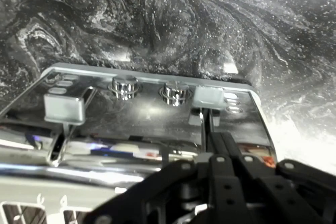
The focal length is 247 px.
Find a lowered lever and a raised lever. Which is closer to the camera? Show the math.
Lowered lever: pixel (209, 97), depth: about 27.2 cm
Raised lever: pixel (64, 108), depth: about 19.4 cm
Depths: 19.4 < 27.2
Answer: raised lever
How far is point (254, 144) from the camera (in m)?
0.212
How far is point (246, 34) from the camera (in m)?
0.294
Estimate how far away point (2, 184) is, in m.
0.189
